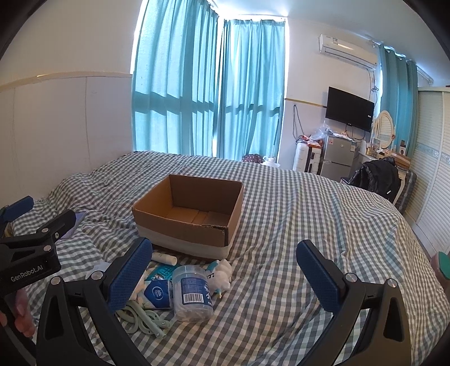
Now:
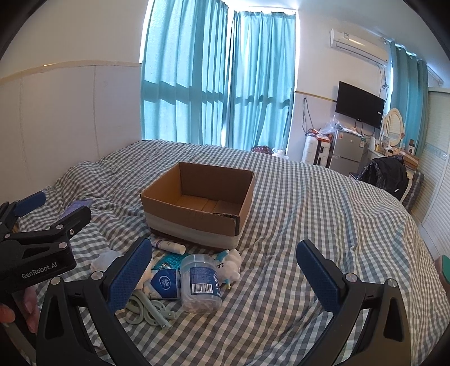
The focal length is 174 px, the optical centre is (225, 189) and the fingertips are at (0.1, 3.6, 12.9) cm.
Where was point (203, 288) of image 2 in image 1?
[194, 297]
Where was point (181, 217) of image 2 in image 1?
[172, 229]
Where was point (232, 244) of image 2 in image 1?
[222, 254]
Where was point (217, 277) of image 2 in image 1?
[208, 287]
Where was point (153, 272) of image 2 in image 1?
[146, 283]
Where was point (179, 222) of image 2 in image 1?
[170, 234]
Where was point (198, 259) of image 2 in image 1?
[189, 270]
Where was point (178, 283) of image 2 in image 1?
[170, 294]
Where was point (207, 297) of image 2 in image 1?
[198, 307]
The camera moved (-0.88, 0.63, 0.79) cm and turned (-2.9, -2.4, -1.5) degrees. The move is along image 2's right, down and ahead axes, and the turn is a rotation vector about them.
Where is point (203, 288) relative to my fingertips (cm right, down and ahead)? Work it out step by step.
Match in image 1: (194, 297)
Lens distortion: too large to triangulate
Depth: about 21.1 cm
Right of the camera: about -3.0 cm
Down from the camera: about 13.7 cm
Offset = (right, down, depth) - fingertips = (-3.0, 13.7, 21.1) - (0.1, 3.6, 12.9) = (-3.1, 10.1, 8.2) cm
Between the fingers? no
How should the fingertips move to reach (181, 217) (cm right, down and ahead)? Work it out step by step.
Match in image 1: (172, 229)
Lens distortion: small
Without the rotation = (172, 229) rotated by (2.9, 2.4, 1.5) degrees = (179, 218)
Parallax in x = 179 - 181 = -2 px, too small to triangulate
Depth: about 32.0 cm
Right of the camera: about -8.2 cm
Down from the camera: about 5.3 cm
Offset = (right, down, depth) - fingertips = (-8.2, 5.3, 32.0) - (0.1, 3.6, 12.9) = (-8.3, 1.7, 19.1) cm
Between the fingers? no
